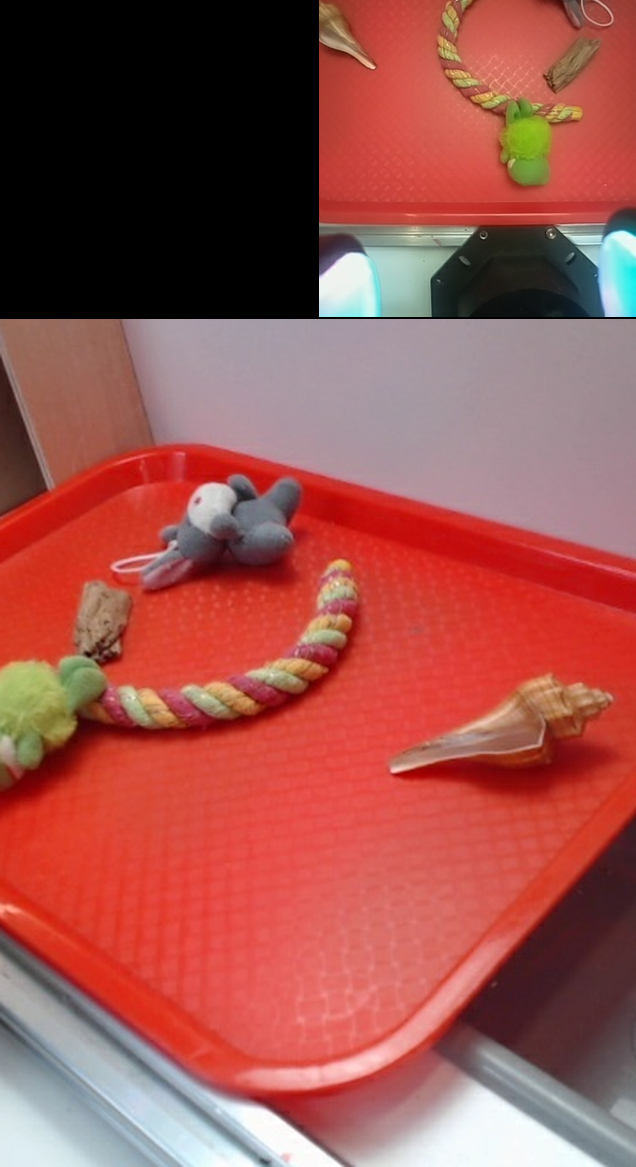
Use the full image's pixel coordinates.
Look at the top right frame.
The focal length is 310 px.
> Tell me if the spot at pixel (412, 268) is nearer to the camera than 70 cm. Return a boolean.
true
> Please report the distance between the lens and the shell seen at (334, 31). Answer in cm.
roughly 26.7 cm
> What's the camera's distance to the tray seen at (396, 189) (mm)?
roughly 284 mm
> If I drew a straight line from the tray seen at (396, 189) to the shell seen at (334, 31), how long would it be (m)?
roughly 0.151 m
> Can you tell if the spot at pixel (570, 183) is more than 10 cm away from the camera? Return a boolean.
true
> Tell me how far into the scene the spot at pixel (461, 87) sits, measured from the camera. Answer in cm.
roughly 27.8 cm
